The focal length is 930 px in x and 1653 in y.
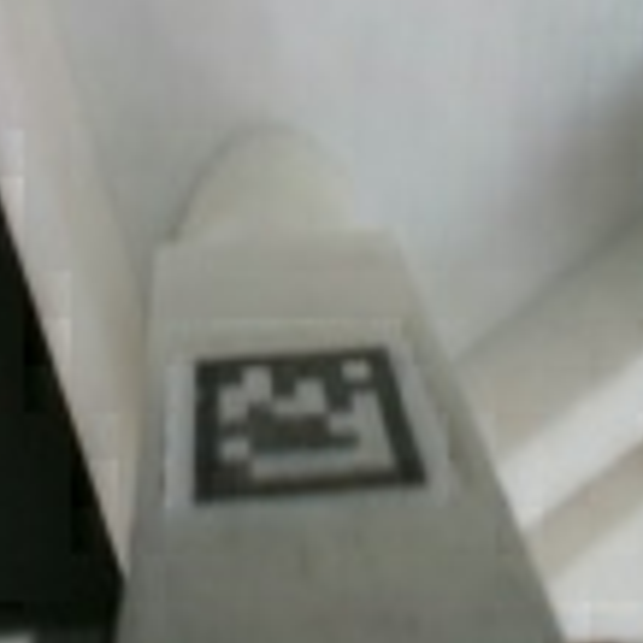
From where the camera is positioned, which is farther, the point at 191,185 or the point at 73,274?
the point at 191,185

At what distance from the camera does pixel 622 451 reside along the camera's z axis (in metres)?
0.136

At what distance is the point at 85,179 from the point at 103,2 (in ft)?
0.058

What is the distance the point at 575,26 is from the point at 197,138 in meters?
0.061

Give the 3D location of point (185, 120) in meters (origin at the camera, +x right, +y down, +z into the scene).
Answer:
(-0.022, -0.018, 0.148)

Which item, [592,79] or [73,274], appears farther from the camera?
[592,79]

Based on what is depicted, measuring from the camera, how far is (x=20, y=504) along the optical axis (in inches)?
6.33

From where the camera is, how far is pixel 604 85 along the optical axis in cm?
15.2

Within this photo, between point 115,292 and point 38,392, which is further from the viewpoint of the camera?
point 38,392

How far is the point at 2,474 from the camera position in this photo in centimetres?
16.0

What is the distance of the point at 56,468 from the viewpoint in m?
0.160

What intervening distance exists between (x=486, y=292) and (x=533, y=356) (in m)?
0.011

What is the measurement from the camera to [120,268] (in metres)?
0.142

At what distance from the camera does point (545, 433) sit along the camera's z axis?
0.448 feet

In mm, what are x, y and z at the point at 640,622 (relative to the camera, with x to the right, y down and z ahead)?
(46, 24, 140)

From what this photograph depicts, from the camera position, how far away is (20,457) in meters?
0.159

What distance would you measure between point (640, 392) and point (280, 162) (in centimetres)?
5.6

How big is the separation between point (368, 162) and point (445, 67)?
0.59 inches

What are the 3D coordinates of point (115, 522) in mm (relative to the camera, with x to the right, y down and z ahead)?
(-29, 16, 130)

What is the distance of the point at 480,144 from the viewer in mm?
152

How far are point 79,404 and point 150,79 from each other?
35 millimetres
